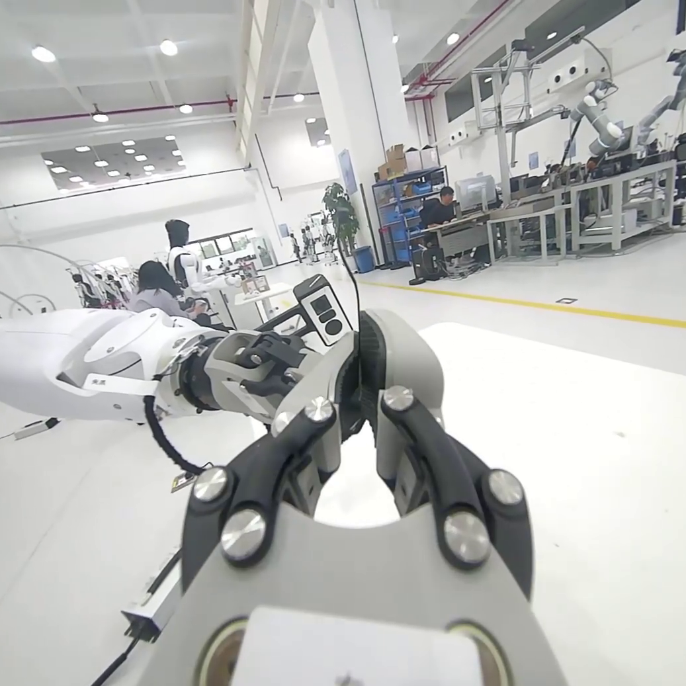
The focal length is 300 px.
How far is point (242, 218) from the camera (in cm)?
663.9
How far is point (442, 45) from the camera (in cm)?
544.0
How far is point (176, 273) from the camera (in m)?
2.61
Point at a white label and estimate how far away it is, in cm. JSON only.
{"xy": [291, 653], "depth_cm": 4.4}
